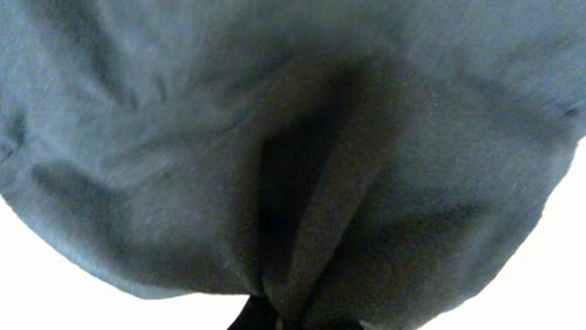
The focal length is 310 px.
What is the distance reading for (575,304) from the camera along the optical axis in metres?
0.12

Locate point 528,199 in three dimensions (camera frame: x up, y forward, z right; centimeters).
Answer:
(-1.1, 10.2, 7.9)

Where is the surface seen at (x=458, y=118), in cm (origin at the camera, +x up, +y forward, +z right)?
(1.5, 10.1, 5.5)

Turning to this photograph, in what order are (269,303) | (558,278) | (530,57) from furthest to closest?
(558,278) → (530,57) → (269,303)

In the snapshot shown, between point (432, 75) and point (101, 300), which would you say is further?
point (101, 300)

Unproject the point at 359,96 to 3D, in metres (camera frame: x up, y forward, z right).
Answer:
(0.023, 0.104, 0.022)

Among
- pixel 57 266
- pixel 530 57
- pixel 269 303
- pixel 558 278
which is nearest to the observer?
pixel 269 303

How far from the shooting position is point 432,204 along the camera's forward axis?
10.7 centimetres

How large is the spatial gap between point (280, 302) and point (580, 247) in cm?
11.6

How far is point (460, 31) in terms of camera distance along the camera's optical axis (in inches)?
3.64

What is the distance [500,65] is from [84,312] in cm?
20.5

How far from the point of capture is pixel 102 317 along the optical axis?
0.502 ft

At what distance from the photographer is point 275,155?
0.367ft

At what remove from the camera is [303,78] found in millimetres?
103

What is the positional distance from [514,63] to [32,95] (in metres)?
0.16

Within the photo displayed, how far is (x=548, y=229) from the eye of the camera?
106 mm

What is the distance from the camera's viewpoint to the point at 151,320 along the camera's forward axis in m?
0.15

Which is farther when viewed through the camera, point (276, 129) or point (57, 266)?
point (57, 266)

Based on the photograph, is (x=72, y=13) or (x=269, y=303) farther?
(x=72, y=13)

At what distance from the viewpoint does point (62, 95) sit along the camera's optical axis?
11.0cm

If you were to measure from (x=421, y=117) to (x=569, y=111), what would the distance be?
46 millimetres

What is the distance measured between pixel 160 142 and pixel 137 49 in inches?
1.26
